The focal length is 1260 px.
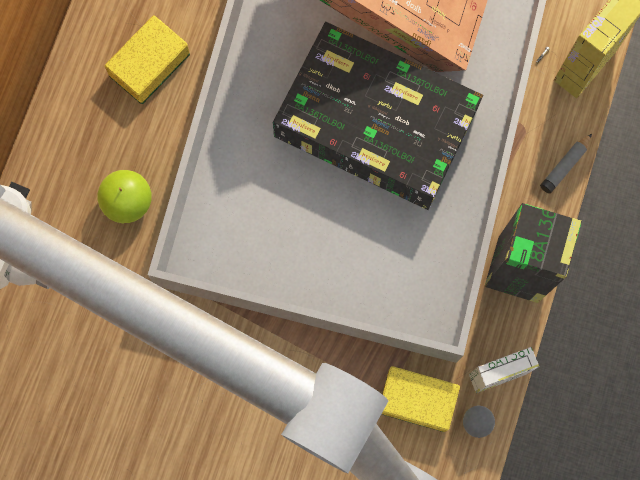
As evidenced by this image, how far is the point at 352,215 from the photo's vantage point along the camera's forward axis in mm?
1649

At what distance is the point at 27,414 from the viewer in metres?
1.593

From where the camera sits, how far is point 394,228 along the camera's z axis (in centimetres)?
164.5

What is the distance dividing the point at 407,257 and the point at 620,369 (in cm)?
79.6

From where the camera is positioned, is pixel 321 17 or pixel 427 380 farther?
pixel 321 17

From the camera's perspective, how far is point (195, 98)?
5.523 ft

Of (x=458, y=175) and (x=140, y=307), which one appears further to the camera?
(x=458, y=175)

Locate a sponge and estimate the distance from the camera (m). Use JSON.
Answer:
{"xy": [147, 59], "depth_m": 1.652}

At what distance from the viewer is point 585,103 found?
5.536 ft

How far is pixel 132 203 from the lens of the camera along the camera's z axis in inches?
62.70

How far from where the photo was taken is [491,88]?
1687mm

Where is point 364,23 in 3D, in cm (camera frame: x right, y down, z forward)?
(5.6, -27.3, 159.4)

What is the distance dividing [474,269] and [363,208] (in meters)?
0.171

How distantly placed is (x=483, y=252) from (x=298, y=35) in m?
0.395

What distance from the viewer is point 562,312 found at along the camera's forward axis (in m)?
2.296

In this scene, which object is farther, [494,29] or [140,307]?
[494,29]

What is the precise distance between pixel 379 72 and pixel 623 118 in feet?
2.961

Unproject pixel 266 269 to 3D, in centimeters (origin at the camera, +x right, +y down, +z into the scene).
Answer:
(-6.9, 3.8, 163.2)
